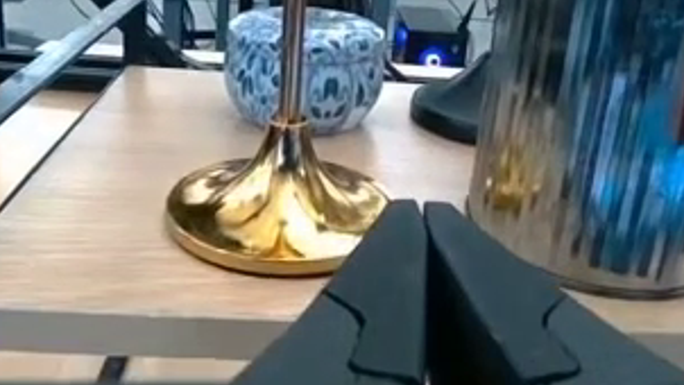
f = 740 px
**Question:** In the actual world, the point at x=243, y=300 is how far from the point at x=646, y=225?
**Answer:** My estimate is 4.0 in.

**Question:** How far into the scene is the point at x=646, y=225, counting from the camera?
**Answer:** I'd estimate 7.2 in.

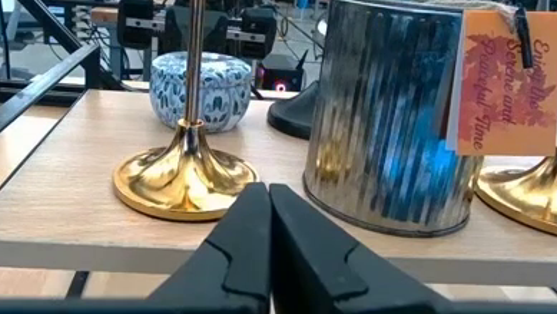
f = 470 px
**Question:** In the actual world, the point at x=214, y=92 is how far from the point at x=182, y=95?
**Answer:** My estimate is 0.7 in.

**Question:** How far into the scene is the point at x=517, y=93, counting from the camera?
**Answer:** I'd estimate 6.6 in.

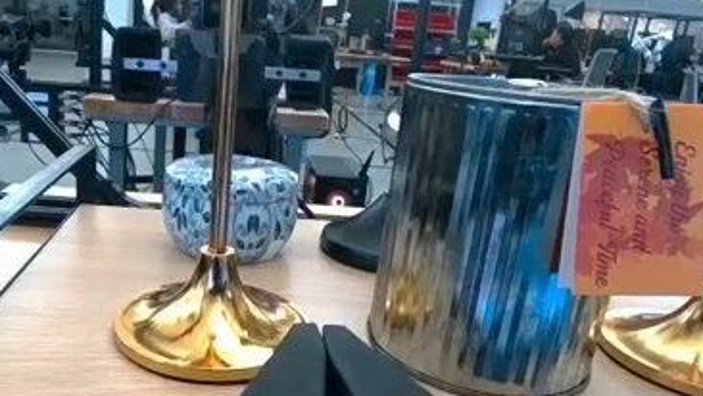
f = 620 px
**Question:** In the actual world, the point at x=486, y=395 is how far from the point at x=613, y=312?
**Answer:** My estimate is 3.9 in.

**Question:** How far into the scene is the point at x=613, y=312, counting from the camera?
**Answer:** I'd estimate 10.4 in.

